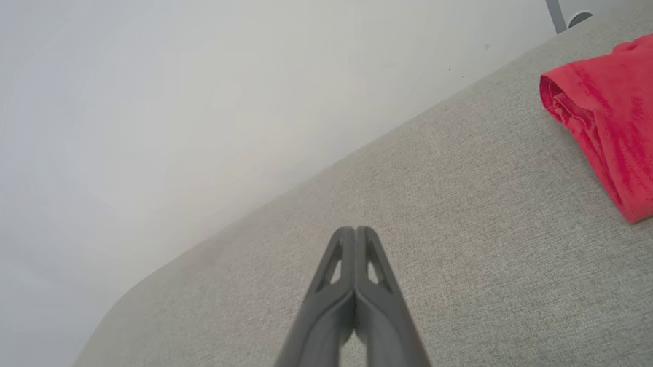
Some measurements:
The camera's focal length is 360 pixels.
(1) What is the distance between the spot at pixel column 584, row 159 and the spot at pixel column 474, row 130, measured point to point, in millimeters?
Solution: 104 mm
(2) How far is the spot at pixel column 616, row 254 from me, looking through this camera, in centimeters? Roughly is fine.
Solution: 17 cm
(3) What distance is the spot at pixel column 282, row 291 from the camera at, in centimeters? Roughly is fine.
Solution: 33 cm
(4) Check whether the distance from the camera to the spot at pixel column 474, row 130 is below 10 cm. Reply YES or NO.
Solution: NO
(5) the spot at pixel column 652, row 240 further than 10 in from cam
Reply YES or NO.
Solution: NO
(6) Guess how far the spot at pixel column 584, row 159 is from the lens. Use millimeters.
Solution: 220 mm
